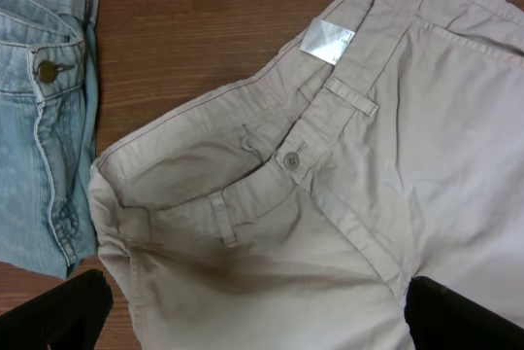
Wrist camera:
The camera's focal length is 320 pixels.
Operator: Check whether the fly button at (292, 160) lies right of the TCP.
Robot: yes
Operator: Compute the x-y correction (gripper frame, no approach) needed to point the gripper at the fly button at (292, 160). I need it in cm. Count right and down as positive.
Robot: [3.5, 5.6]
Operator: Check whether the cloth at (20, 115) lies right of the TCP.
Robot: no
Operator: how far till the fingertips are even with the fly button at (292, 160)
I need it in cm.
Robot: 22.5
